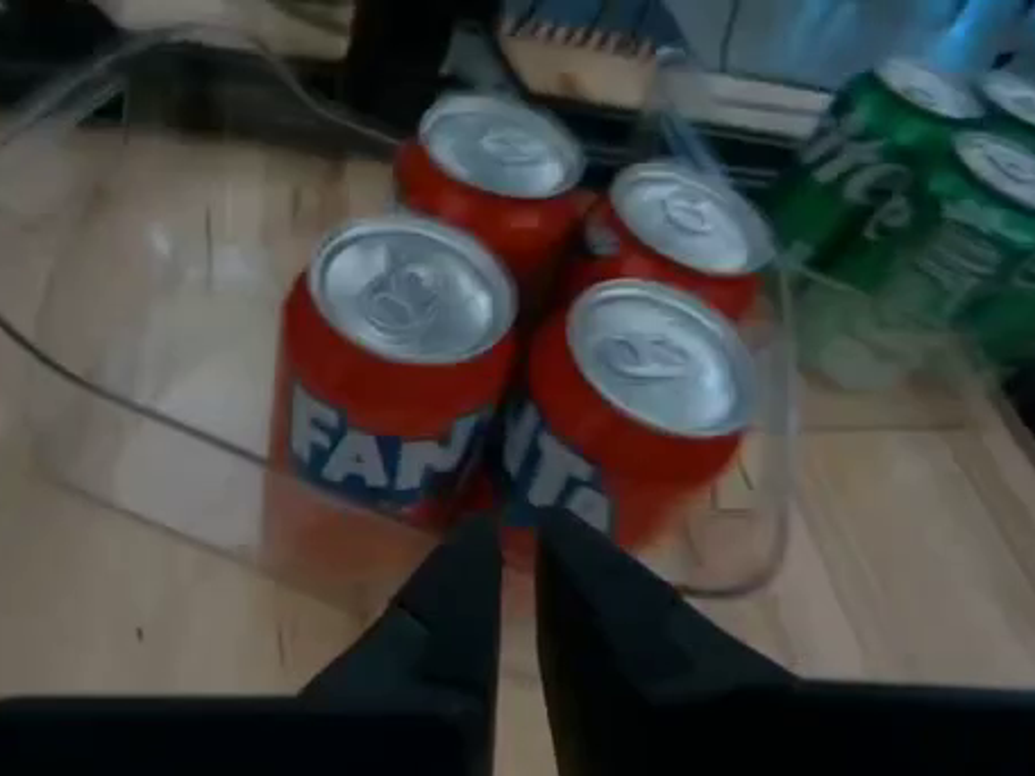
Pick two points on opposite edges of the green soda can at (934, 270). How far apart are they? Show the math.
Actual size ≈ 5.5 cm
Opposite edges: (877, 219), (970, 302)
Size in the image = √((970 - 877)² + (302 - 219)²) = 125 px
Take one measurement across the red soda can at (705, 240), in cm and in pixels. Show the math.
Actual size ≈ 6.1 cm
Opposite edges: (585, 225), (772, 249)
Size in the image = √((772 - 585)² + (249 - 225)²) = 189 px
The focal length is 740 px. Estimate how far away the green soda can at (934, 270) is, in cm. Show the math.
Distance = focal length · actual size / size in the image = 740 · 5.5 / 125 = 32.6 cm
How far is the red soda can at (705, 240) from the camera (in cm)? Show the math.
Distance = focal length · actual size / size in the image = 740 · 6.1 / 189 = 23.9 cm
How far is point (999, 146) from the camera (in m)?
0.327
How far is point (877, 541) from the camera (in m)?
0.344
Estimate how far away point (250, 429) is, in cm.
30.6
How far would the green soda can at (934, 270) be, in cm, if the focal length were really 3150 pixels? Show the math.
Distance = focal length · actual size / size in the image = 3150 · 5.5 / 125 = 138.6 cm
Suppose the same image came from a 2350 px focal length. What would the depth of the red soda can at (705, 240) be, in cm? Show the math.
Distance = focal length · actual size / size in the image = 2350 · 6.1 / 189 = 75.8 cm
